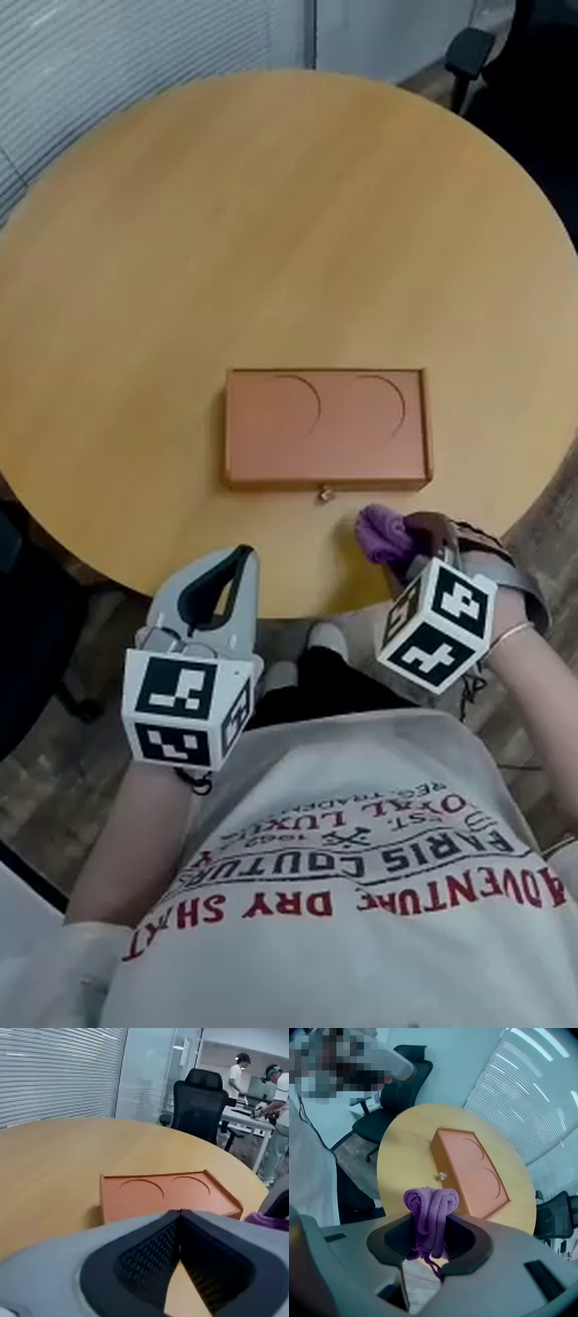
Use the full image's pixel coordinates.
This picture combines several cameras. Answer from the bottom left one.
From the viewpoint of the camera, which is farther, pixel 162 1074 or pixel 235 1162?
pixel 162 1074

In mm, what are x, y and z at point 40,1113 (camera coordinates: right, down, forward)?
(-569, -285, 855)

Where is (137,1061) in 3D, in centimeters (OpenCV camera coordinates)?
(-10.3, -101.3, 139.9)

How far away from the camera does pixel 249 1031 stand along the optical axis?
256.4 centimetres

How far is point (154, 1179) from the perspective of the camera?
36.7 cm

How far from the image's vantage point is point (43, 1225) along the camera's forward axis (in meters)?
0.320

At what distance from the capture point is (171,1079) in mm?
2360

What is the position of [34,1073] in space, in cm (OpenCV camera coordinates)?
(-56.6, -44.4, 71.7)

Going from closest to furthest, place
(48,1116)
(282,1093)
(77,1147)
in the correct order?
(77,1147)
(48,1116)
(282,1093)

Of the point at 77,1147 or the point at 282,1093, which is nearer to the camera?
the point at 77,1147

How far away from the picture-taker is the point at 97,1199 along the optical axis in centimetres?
40.5

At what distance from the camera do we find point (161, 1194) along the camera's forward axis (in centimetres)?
33.0

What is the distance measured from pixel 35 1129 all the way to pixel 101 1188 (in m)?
0.584

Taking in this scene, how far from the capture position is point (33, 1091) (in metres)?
0.760

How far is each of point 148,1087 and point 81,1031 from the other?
109.0cm

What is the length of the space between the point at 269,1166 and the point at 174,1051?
6.861ft

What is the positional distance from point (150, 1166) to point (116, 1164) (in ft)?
0.349

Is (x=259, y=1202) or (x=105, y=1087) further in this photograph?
(x=105, y=1087)

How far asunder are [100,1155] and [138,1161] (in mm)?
130

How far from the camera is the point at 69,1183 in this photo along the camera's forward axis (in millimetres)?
436

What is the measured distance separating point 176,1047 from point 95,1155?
2333 millimetres

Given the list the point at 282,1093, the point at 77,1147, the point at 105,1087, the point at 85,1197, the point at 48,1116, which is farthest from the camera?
the point at 282,1093

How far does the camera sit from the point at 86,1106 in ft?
3.713
